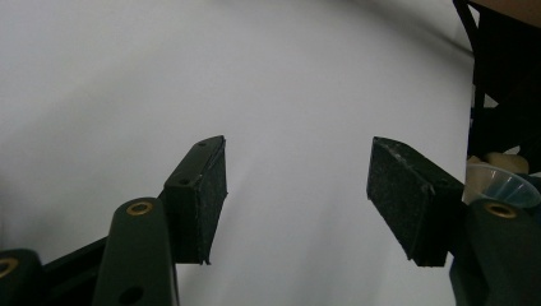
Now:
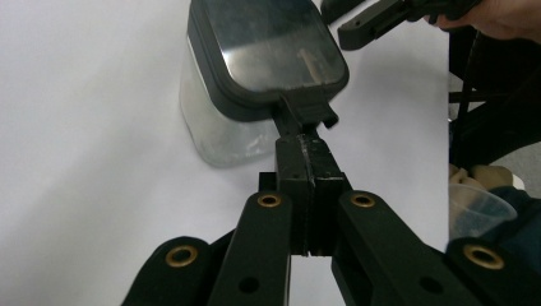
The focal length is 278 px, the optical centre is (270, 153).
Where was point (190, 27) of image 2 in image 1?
out of view
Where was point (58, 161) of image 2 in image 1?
[90, 64]
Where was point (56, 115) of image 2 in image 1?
[93, 27]
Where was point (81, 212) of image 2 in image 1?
[106, 109]
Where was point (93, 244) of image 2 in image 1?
[114, 138]
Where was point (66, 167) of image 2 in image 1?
[98, 71]
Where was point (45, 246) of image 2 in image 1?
[71, 131]
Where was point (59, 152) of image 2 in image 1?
[92, 57]
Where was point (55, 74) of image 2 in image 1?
out of view
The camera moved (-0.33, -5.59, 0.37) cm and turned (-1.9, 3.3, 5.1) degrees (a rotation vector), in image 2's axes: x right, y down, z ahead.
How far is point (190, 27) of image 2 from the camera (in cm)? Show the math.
Same point in image 1: out of view, so can't triangulate
Estimated depth ~ 13.2 cm
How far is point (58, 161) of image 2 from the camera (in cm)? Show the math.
Same point in image 1: (90, 64)
Lens distortion: small
Corrected for the turn = (90, 64) rotated by (1.9, -3.3, -5.1) degrees = (56, 68)
Disparity in y = 68 - 161 = -93 px
Pixels from centre = 68 - 153 = -85 px
Depth = (focal length * move down - pixels from centre * move ahead) / disparity = (278 * (-5.59) - (-85) * 0.37) / (-93) = (-1554.02 - (-31.45)) / (-93) = -1522.57 / (-93) = 16.4 cm
